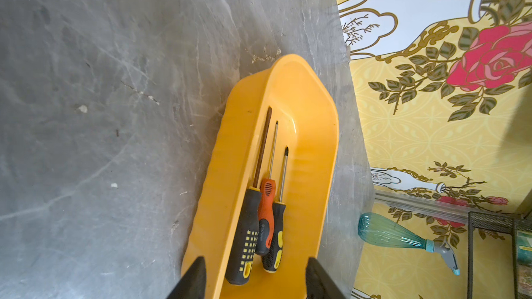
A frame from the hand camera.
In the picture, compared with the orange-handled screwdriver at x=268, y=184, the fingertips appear lower.
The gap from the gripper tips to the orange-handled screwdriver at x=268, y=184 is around 166 millimeters.
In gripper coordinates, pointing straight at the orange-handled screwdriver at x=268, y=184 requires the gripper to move down.
